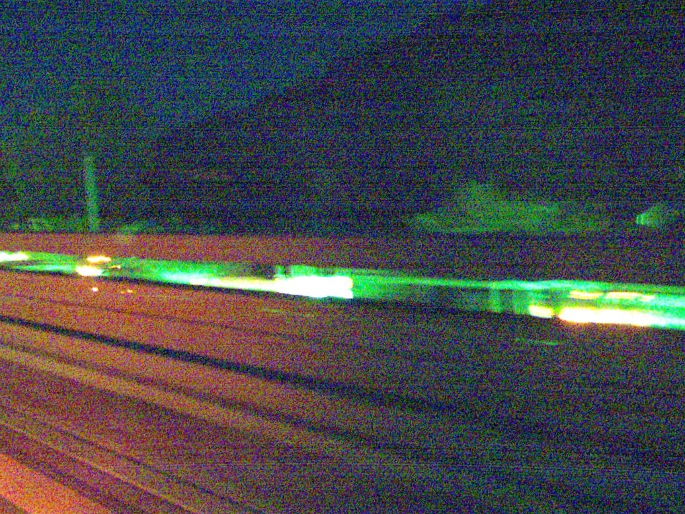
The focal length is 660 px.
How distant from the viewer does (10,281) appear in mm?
15014

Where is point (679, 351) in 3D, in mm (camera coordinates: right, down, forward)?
(1046, 283, 2125)

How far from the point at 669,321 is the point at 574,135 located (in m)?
40.6

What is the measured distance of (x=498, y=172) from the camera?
156ft

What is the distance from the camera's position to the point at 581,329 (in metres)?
2.29

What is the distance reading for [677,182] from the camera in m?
68.9

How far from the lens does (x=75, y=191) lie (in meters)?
77.4

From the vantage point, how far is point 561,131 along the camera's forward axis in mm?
37982

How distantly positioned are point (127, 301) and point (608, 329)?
64.4 ft

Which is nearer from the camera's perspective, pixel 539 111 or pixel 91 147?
pixel 539 111

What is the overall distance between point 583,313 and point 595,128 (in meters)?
41.3

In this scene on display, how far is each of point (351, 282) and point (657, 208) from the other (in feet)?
243

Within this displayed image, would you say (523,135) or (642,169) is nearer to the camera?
(523,135)

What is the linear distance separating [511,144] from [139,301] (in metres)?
27.6

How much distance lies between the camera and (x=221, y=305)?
893 inches

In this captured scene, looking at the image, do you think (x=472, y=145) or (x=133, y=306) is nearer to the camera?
(x=133, y=306)

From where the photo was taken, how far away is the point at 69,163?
75.3 metres

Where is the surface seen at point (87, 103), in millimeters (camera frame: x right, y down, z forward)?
(-30824, -18041, 77458)

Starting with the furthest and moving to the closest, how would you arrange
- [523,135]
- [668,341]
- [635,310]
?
1. [523,135]
2. [635,310]
3. [668,341]

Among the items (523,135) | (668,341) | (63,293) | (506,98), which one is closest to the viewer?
(668,341)

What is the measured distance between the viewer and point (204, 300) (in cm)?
2313

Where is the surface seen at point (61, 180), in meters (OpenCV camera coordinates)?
(-33.38, -8.78, 76.58)

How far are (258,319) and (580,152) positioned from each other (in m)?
27.1
